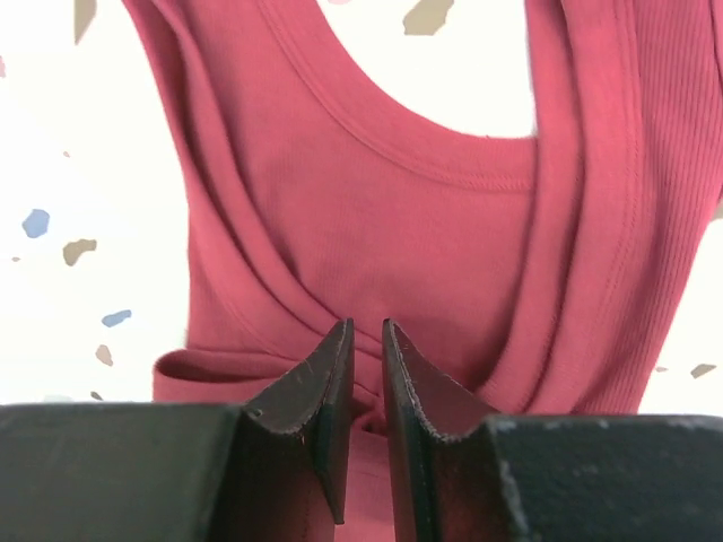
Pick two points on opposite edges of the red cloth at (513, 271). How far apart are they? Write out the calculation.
Real span ≈ 18.7 cm
Edges: (190, 271), (688, 271)
Span in pixels = 688 - 190 = 498 px
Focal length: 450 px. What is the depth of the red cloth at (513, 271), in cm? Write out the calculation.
Depth = focal length · real span / span in pixels = 450 · 18.7 / 498 = 16.9 cm
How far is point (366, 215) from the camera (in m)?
0.176
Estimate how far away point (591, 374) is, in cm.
16.4
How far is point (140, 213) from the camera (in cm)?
18.7
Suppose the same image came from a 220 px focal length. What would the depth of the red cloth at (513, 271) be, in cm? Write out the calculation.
Depth = focal length · real span / span in pixels = 220 · 18.7 / 498 = 8.3 cm
